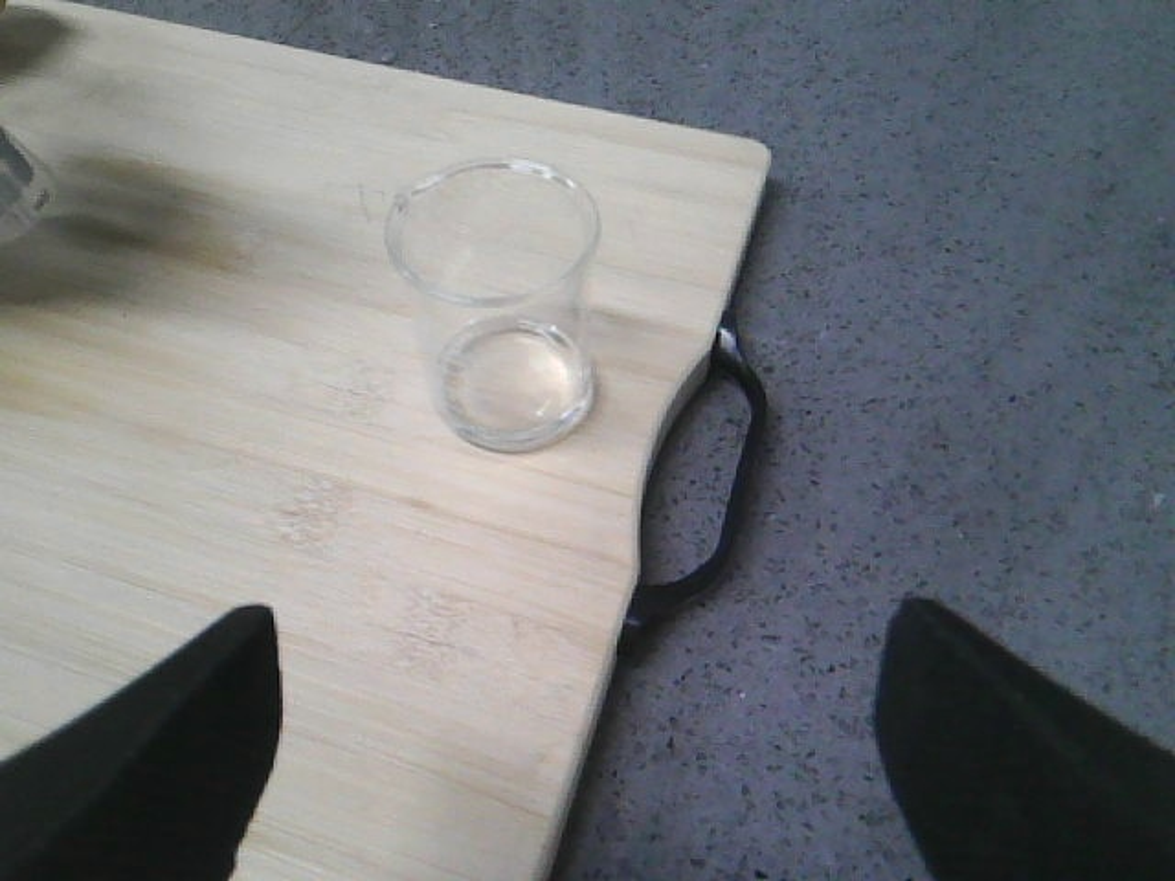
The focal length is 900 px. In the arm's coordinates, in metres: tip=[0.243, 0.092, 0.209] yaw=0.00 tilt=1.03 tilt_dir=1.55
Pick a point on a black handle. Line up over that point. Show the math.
Black handle: at (654, 604)
Going straight down, the gripper lands at: (590, 859)
Error right in the image: about 0.017 m
Error up in the image: about 0.053 m
Image right, in the arm's axes = (cos(yaw), sin(yaw)) = (cos(0.00), sin(0.00)) = (1.000, 0.000)
Image up, in the arm's axes = (-sin(yaw), cos(yaw)) = (0.000, 1.000)
Move = error right * image right + error up * image up = 0.017 * (1.000, 0.000) + 0.053 * (0.000, 1.000) = (0.017, 0.053) m
Goal = tip + move = (0.243, 0.092) + (0.017, 0.053) = (0.260, 0.145) m
Distance to move = sqrt(0.017^2 + 0.053^2) = 0.056 m
Lined up already (within 0.02 m)? 0.056 >= 0.02, so no
